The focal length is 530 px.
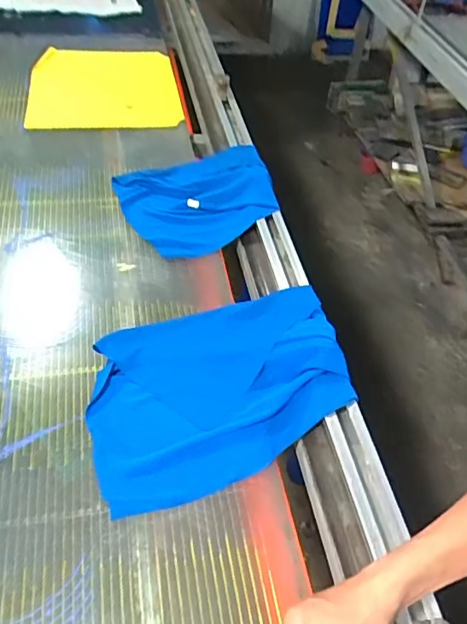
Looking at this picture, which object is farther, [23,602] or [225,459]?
[225,459]

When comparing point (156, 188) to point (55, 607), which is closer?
point (55, 607)

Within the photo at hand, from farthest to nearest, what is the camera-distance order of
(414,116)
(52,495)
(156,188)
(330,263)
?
(414,116), (330,263), (156,188), (52,495)

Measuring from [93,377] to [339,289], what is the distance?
53.77 inches

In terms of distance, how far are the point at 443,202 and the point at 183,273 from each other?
1.584 meters

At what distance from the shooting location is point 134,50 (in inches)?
51.77

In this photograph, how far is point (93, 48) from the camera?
1.318 metres

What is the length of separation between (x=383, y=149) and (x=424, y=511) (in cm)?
153.6

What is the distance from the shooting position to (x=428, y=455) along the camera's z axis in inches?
64.22

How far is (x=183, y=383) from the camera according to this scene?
722 millimetres

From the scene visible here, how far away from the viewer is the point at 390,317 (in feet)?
6.063

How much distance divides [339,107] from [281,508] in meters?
2.033

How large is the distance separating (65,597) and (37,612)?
0.095ft

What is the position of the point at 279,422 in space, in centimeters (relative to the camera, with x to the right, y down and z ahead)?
(6.1, 14.6, 69.1)

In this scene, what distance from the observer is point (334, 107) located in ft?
7.463

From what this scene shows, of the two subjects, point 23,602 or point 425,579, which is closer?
point 425,579

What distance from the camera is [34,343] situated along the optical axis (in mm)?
759

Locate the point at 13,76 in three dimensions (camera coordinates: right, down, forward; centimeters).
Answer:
(-53.1, -56.7, 130.0)

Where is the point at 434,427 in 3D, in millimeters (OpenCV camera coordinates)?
(648, 373, 1678)

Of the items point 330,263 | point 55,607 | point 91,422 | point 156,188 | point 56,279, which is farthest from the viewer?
point 330,263

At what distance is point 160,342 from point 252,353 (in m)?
0.131

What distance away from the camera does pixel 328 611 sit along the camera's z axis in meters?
0.451

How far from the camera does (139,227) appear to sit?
0.940 m
